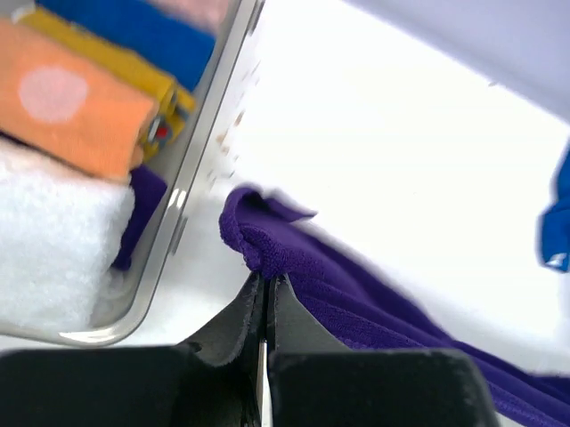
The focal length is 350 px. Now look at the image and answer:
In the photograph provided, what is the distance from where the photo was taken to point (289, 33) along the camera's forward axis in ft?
1.39

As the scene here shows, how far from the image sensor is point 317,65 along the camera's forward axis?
43.5 centimetres

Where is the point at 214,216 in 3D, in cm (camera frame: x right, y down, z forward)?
(-8.6, 0.0, 39.1)

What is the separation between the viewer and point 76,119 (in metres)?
0.25

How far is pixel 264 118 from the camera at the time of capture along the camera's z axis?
0.41 meters

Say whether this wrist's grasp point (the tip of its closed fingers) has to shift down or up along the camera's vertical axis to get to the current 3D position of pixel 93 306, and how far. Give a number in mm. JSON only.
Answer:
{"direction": "down", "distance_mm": 41}

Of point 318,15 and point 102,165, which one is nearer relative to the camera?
point 102,165

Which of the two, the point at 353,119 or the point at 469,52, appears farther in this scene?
the point at 469,52

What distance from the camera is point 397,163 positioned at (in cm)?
46.8

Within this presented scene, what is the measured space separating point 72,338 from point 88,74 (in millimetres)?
200

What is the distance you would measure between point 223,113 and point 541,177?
0.51m

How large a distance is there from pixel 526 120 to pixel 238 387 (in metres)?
0.65

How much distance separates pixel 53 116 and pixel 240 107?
20.1 cm

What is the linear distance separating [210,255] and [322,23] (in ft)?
1.06

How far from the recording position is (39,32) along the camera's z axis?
269mm

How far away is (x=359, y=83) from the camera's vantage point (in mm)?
453

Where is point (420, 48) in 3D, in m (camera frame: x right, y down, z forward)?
(0.184, -0.237, 0.486)

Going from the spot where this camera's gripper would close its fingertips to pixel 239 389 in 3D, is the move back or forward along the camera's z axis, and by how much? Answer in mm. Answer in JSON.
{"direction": "back", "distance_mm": 95}

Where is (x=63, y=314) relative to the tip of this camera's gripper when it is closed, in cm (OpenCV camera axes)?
(-15.3, 4.5, 9.6)

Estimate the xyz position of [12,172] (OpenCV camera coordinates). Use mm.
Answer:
(-196, -31, 242)

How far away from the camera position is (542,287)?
1.791ft

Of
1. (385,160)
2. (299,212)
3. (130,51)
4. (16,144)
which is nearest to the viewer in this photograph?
(16,144)

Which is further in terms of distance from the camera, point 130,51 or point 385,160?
point 385,160

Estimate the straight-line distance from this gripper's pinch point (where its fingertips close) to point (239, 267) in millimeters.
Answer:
257

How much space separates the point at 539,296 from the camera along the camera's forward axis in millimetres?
543

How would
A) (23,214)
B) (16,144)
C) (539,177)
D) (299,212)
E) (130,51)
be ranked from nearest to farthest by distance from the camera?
1. (23,214)
2. (16,144)
3. (130,51)
4. (299,212)
5. (539,177)

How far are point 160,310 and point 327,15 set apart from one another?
0.41 m
